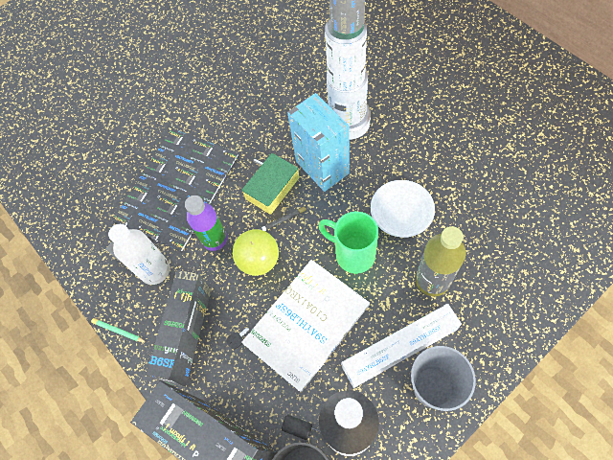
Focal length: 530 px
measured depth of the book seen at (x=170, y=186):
104.3 cm
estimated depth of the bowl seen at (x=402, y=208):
99.3 cm
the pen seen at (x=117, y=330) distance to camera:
93.3 cm
